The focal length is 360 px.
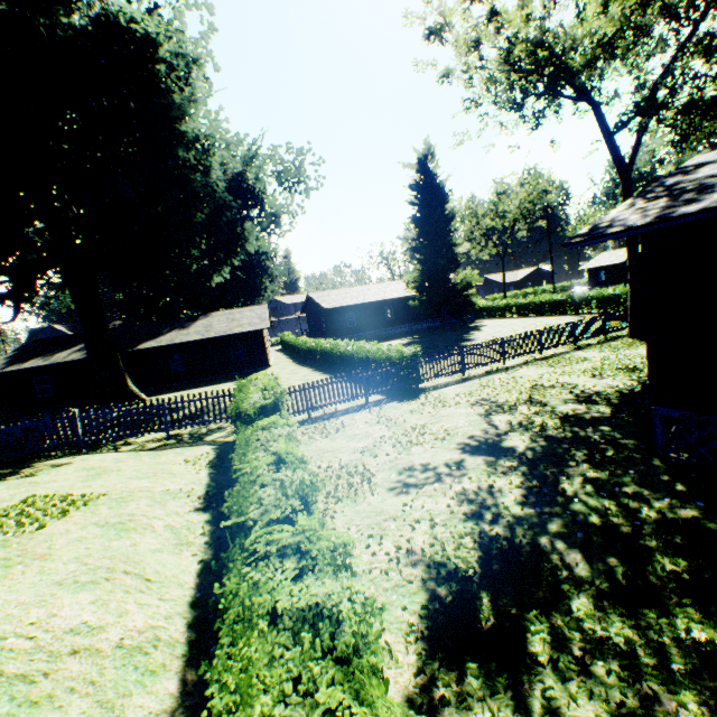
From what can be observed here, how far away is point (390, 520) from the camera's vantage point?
659 centimetres

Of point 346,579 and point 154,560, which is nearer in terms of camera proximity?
point 346,579

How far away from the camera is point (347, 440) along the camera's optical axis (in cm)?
1097

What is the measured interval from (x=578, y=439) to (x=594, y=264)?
66457mm

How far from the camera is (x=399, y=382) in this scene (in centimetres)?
1609

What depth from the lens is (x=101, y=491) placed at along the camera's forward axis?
295 inches

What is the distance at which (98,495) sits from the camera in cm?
692

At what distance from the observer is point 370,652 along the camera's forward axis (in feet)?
7.64

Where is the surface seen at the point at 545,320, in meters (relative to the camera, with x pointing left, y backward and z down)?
(-17.43, -33.50, -3.51)

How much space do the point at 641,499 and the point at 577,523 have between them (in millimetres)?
1352

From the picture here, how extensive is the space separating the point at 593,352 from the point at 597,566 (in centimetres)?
1537

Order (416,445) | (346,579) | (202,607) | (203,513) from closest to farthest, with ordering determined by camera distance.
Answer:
(346,579), (202,607), (203,513), (416,445)

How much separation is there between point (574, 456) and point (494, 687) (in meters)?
5.56

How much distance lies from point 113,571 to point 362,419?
8.65 m

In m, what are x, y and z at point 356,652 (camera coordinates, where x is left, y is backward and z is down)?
(0.01, -2.30, 1.89)

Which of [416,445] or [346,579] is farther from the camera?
[416,445]

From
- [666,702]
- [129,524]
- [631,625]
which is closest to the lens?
[666,702]

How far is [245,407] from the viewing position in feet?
28.0

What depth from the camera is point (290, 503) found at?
4422mm

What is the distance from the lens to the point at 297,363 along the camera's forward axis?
1261 inches

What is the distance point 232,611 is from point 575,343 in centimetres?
2118

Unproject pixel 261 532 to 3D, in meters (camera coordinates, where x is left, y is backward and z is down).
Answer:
(1.07, -3.95, 1.92)

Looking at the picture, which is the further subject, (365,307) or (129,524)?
(365,307)
